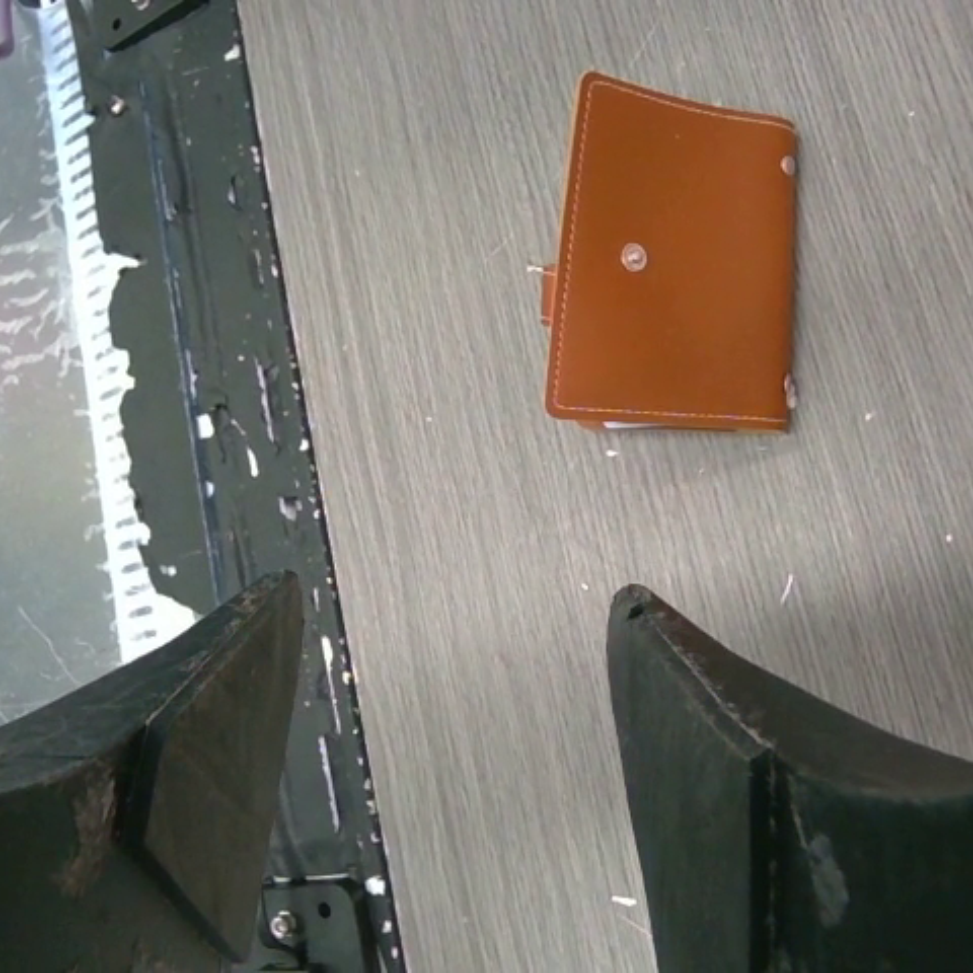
TCP lateral offset to the wallet (centimetres):
7.0 right
gripper approach offset of the wallet (centimetres):
15.6
